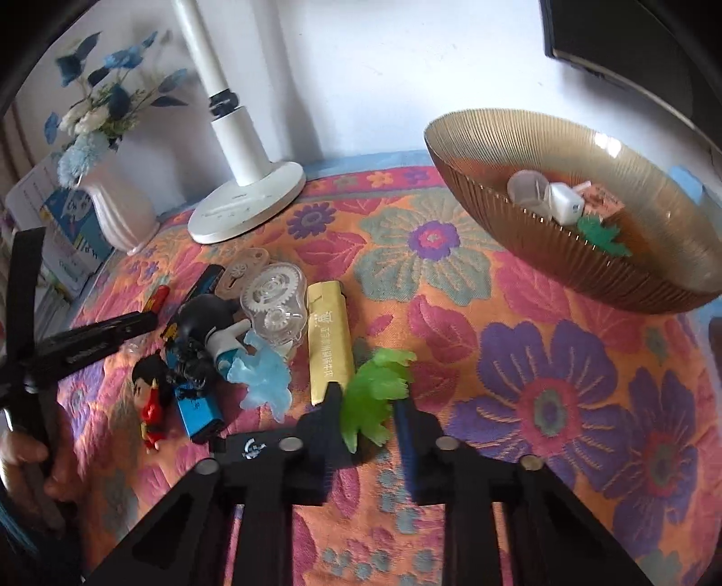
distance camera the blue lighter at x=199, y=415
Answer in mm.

133

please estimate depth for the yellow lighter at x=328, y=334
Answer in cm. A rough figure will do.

15

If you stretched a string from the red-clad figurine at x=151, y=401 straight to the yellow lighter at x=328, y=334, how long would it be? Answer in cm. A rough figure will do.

12

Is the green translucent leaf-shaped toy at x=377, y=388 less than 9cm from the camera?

no

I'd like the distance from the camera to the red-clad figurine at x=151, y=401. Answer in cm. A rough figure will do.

13

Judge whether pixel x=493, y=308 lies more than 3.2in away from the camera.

yes

